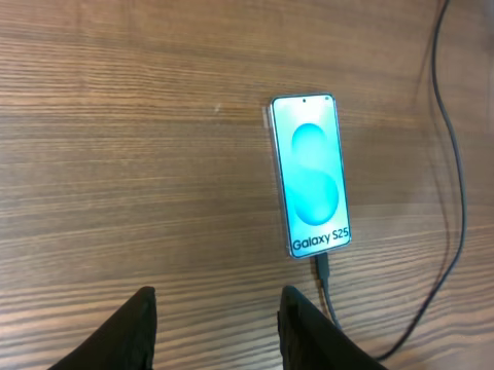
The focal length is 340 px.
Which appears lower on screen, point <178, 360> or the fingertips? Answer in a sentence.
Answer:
Point <178, 360> is lower in the image.
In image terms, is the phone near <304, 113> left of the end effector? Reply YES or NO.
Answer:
NO
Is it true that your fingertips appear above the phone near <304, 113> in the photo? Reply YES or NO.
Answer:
NO.
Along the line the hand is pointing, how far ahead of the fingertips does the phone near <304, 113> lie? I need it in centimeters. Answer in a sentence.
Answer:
Along where the gripper points, the separation between its tips and the phone near <304, 113> is 22.9 centimeters.
